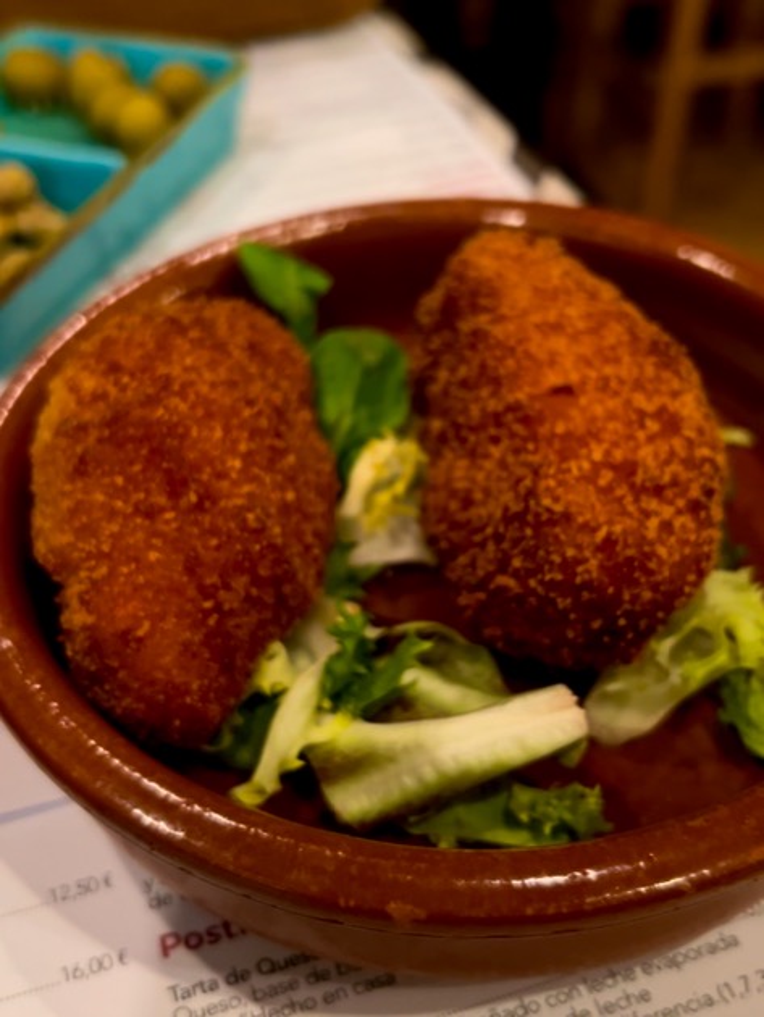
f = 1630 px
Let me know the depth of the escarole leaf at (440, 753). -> 266 mm
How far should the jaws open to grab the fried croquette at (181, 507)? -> 51 mm
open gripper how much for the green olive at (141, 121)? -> 16 mm
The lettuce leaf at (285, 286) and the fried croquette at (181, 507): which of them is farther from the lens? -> the lettuce leaf
